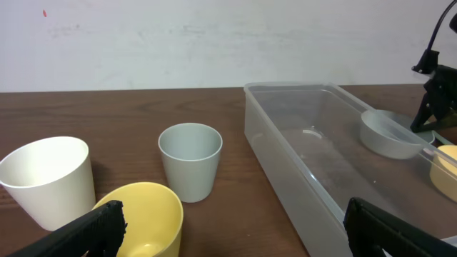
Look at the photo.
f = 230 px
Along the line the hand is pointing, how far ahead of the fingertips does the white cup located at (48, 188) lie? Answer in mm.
97

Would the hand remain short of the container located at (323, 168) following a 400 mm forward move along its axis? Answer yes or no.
no

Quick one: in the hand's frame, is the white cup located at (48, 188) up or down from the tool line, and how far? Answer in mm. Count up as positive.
-73

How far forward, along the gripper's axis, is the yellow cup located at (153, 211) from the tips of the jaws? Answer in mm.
101

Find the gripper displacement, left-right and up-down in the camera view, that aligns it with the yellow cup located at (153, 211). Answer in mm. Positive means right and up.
-77, -105

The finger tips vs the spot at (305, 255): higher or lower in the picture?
higher

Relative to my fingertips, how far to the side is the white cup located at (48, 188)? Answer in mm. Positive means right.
-170

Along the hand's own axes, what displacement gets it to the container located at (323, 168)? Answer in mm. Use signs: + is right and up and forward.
154, -155, 244

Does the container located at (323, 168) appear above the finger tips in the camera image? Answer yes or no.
yes

